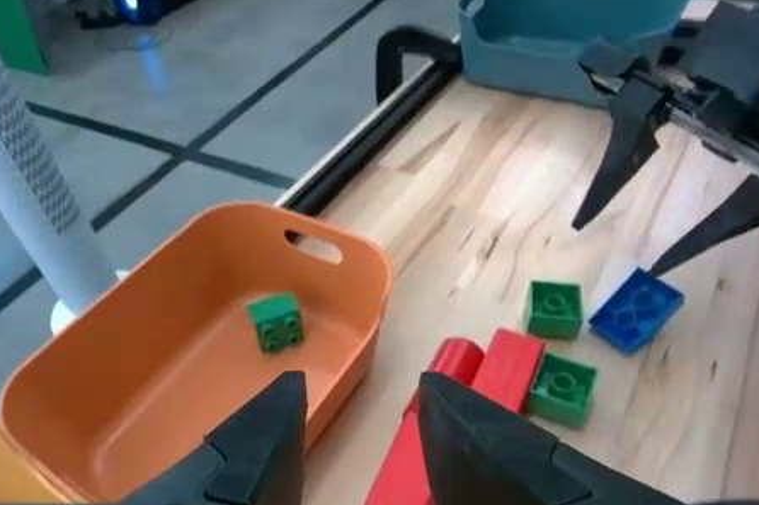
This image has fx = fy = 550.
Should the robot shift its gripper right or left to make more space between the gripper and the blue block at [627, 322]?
Left.
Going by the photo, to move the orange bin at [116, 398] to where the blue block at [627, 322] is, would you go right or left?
Right.
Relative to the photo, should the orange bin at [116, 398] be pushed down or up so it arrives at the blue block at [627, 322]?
Up.
